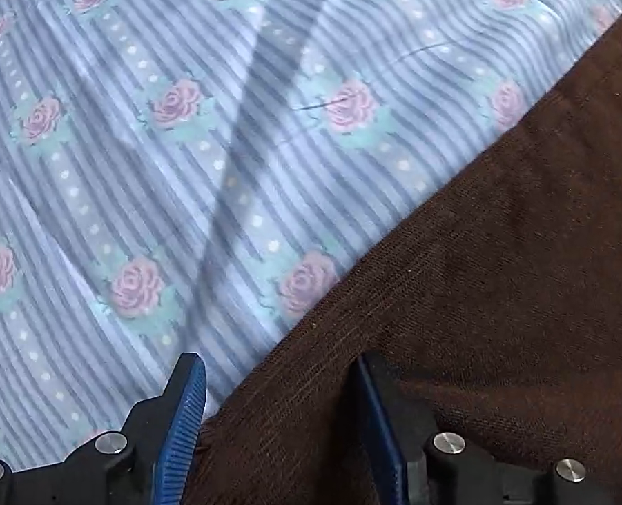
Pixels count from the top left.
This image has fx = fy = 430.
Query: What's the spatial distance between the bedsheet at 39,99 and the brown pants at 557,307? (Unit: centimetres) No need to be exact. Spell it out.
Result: nineteen centimetres
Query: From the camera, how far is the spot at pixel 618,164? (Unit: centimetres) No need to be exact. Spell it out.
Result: eleven centimetres
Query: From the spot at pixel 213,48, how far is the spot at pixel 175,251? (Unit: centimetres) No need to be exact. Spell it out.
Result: seven centimetres
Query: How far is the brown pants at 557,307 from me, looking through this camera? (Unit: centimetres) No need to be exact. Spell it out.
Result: ten centimetres
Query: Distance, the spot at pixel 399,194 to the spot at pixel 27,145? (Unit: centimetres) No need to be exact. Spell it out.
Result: thirteen centimetres
